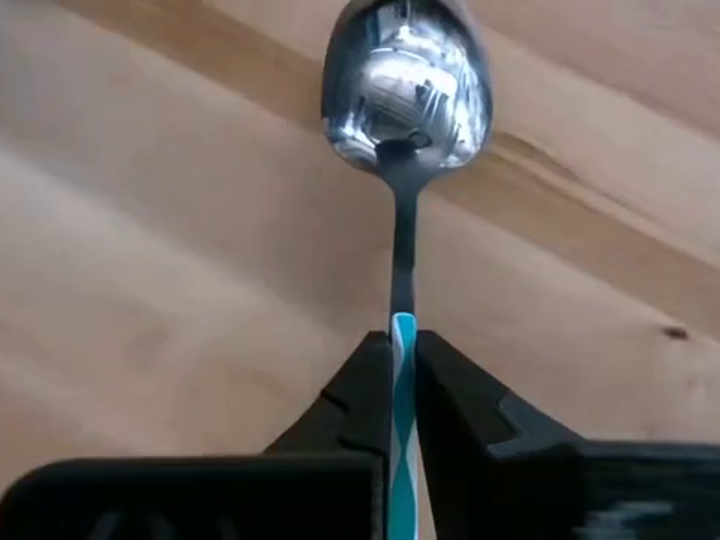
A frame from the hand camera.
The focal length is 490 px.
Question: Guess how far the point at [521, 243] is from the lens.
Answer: 125 mm

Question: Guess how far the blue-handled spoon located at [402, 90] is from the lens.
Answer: 106 mm

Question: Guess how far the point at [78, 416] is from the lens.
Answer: 130 mm

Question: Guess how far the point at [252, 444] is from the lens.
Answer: 128 mm

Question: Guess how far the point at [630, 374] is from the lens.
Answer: 123 mm

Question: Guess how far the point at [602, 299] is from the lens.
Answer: 124 mm

